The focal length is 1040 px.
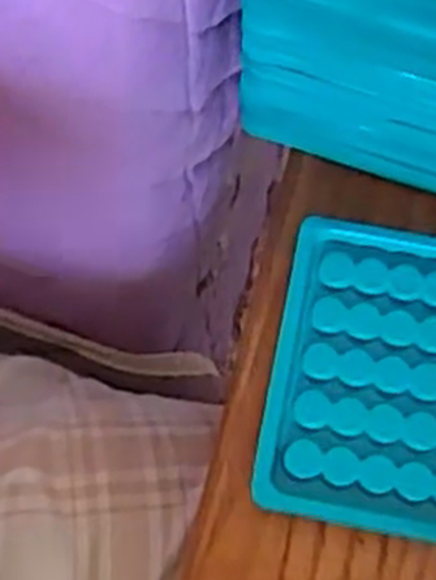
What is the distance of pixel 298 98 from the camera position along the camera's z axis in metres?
0.335

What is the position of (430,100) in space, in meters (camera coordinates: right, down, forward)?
(0.064, -0.057, 0.309)

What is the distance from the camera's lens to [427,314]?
338 mm

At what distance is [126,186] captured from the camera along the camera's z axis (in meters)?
0.349

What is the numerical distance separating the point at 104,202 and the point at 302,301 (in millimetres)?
75

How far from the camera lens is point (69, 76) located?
0.303m

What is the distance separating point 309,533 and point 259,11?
160 mm

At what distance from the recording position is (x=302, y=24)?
0.298 meters

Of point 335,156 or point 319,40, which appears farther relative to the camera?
point 335,156

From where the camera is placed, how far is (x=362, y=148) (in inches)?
13.73

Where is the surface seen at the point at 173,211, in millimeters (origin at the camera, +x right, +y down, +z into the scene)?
(-16, -29, 388)

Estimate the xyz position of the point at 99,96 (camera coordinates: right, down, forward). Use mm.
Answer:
(-36, -58, 310)

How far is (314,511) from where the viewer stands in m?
0.320

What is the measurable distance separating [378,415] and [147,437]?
0.094 metres

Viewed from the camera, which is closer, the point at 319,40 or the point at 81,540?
the point at 319,40

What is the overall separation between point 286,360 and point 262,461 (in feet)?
0.108

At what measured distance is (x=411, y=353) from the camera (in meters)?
0.336

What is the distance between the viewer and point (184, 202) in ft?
1.294

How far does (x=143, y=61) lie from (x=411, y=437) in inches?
5.59

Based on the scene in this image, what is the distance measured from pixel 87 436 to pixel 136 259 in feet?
0.214
